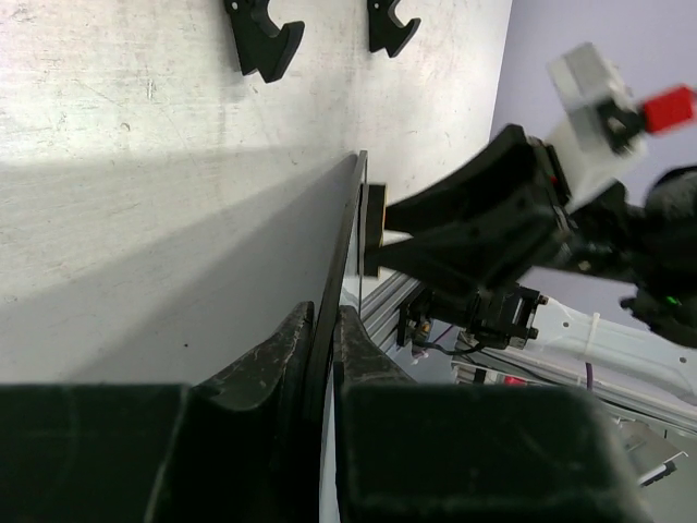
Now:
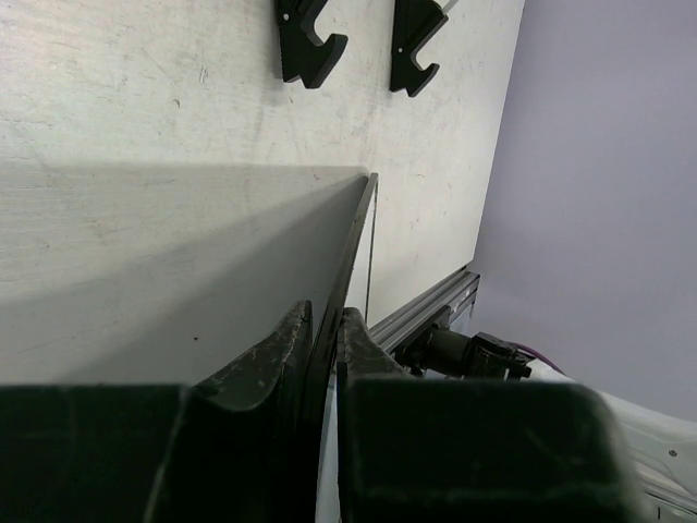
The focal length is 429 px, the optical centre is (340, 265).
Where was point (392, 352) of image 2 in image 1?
[396, 310]
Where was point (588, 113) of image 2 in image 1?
[601, 34]
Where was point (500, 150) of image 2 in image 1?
[504, 83]
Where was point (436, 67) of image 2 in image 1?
[416, 21]
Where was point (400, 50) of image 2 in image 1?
[376, 6]
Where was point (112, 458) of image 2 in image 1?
on the gripper
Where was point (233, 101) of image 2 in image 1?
[189, 109]
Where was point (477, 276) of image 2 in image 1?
hidden
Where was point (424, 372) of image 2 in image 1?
[430, 322]
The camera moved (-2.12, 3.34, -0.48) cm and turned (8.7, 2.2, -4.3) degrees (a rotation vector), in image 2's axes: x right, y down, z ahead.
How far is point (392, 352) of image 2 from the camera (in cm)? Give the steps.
Same point in image 1: (396, 310)
Lens distortion: small
With the camera's turn undone = (396, 310) rotated by (-8.7, -2.2, 4.3) degrees = (375, 381)
Shift in y = 381 - 352 = 29 px
Pixels from centre = 381 - 265 = 116 px
Depth = (focal length * move down - pixels from centre * move ahead) / shift = (429 * 3.34 - 116 * (-0.48)) / 29 = (1432.86 - (-55.68)) / 29 = 1488.54 / 29 = 51.3 cm
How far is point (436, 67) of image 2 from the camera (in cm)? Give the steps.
Same point in image 1: (416, 21)
Lens distortion: small
With the camera's turn undone = (416, 21) rotated by (-8.7, -2.2, 4.3) degrees = (409, 107)
Shift in y = 107 - 67 = 40 px
Pixels from centre = 107 - 265 = -158 px
Depth = (focal length * move down - pixels from centre * move ahead) / shift = (429 * 3.34 - (-158) * (-0.48)) / 40 = (1432.86 - 75.84) / 40 = 1357.02 / 40 = 33.9 cm
